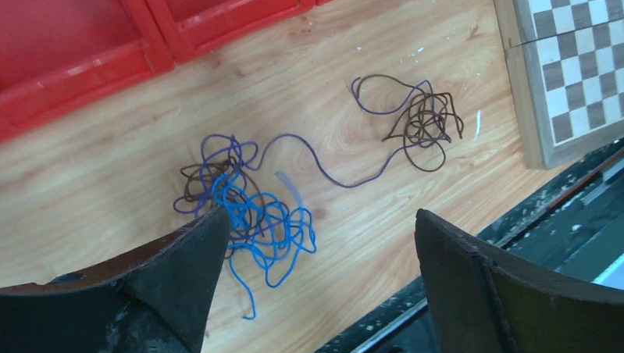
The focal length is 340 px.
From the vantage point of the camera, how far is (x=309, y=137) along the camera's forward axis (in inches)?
12.21

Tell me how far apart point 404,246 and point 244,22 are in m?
0.26

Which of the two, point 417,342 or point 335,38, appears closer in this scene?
point 335,38

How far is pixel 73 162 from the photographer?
254 mm

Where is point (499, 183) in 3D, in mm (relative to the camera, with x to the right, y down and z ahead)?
(218, 8, 383)

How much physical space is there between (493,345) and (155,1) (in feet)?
0.78

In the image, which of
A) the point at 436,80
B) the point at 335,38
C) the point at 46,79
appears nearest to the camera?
the point at 46,79

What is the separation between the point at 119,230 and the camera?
10.44 inches

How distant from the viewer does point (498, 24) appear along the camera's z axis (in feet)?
1.23

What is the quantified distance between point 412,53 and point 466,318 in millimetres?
301

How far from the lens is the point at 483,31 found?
36.7cm

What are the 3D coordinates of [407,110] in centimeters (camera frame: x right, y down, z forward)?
(9.7, -6.7, 34.1)

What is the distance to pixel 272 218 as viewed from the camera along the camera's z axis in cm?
30.2

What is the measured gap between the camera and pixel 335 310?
325mm

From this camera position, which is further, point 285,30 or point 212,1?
point 285,30

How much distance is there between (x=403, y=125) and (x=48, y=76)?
0.935ft

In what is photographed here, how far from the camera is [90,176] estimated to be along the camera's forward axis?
0.846 feet

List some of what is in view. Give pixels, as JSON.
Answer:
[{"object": "dark brown cable", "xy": [423, 123]}, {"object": "violet strand", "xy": [324, 172]}, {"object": "blue cable", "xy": [256, 220]}]
